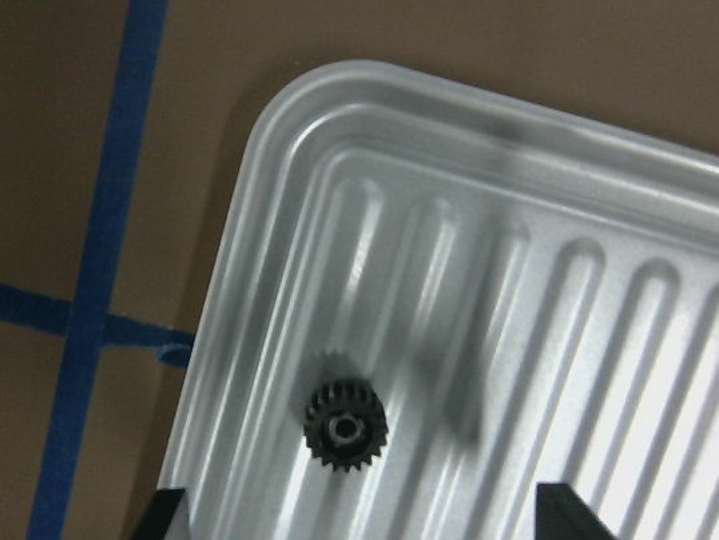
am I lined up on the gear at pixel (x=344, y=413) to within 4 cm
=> Yes
